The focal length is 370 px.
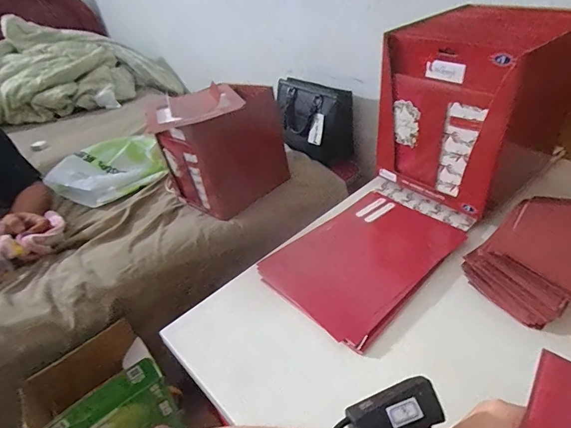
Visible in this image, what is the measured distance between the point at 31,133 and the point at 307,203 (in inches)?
53.24

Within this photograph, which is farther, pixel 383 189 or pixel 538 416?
pixel 383 189

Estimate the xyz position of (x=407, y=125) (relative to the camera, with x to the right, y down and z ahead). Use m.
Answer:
(0.189, -0.137, 0.576)

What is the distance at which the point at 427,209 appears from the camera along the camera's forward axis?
2.000ft

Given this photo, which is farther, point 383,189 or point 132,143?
point 132,143

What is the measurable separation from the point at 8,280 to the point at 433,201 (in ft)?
2.812

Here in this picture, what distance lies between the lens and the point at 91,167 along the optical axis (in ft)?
3.533

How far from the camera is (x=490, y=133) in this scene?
0.484 metres

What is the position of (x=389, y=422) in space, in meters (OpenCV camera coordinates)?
(0.077, 0.155, 0.275)

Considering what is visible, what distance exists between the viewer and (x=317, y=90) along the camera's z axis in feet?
3.442

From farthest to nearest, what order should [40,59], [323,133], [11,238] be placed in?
[40,59] > [323,133] > [11,238]

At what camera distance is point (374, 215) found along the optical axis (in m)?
0.612

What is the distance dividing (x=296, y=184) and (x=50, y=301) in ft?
1.950

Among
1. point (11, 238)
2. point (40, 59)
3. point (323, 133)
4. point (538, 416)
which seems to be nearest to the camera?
point (538, 416)

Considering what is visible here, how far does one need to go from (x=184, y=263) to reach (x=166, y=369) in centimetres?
25.3

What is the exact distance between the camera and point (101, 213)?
37.33 inches

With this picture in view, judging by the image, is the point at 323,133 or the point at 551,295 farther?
the point at 323,133

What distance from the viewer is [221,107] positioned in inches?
29.18

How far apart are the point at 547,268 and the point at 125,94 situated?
1712 mm

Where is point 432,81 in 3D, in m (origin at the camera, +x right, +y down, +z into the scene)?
(0.209, -0.188, 0.526)

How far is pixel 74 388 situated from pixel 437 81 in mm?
797

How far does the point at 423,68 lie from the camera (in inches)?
20.60

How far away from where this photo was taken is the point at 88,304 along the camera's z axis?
26.74 inches
